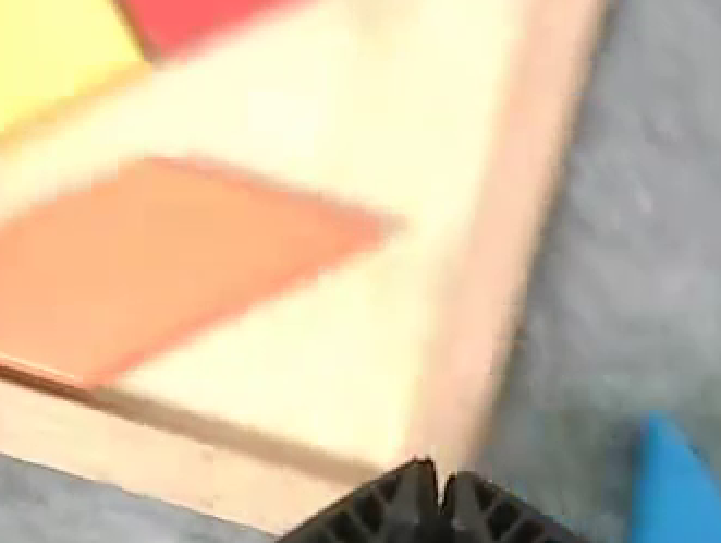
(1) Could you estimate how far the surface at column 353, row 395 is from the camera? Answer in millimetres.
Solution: 151 mm
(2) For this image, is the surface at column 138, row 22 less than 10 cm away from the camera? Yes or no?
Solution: no
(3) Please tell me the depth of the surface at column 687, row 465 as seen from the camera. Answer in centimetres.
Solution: 14.1 cm
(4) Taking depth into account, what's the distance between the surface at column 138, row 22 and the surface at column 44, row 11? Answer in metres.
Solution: 0.013 m
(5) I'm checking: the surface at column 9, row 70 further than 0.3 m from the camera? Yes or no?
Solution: no
